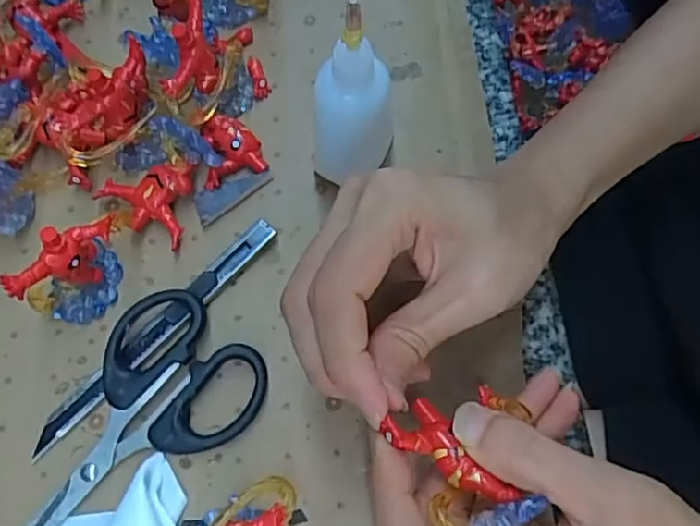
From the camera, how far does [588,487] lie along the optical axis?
0.19 m

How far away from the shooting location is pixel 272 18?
340 millimetres

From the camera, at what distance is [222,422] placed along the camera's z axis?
266mm

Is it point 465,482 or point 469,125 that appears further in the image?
point 469,125

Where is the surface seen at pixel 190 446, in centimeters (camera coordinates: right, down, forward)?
(-6.3, 7.3, 25.5)

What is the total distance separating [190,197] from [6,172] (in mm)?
87

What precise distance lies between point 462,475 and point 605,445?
0.26 meters

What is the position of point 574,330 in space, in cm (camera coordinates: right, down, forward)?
(14.4, 4.3, 41.1)

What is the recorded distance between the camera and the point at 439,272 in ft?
0.73

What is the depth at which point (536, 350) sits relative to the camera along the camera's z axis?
27.9 cm

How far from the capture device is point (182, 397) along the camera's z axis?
0.26 metres

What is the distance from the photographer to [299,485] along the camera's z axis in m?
0.26

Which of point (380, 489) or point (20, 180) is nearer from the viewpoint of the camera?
point (380, 489)

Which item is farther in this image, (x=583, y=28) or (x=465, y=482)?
(x=583, y=28)

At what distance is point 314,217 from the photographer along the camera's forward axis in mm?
298

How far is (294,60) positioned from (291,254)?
108 millimetres

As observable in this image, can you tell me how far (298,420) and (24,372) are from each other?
121mm

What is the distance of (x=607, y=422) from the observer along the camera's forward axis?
417 millimetres

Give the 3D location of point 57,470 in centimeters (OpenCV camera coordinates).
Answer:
(-11.8, 8.4, 25.9)

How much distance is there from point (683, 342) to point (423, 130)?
21.7cm

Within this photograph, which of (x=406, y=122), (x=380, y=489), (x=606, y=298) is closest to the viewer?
(x=380, y=489)

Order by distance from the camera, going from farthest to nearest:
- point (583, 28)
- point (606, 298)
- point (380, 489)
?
1. point (583, 28)
2. point (606, 298)
3. point (380, 489)
